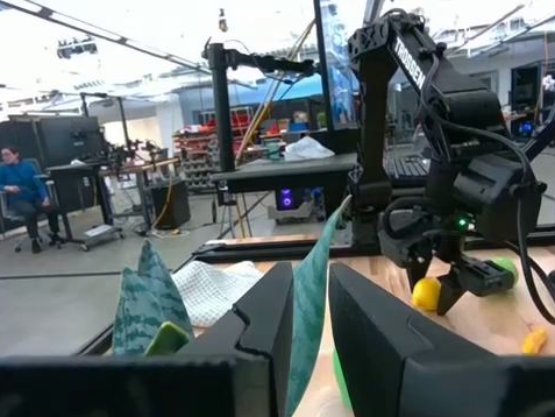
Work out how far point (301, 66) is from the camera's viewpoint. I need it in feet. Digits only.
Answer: 4.0
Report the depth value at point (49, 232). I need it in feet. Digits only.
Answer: 13.1
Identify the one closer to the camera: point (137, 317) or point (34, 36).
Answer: point (137, 317)
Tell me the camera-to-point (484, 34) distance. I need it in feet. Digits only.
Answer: 14.0
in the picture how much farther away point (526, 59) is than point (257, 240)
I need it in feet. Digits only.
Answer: 11.3
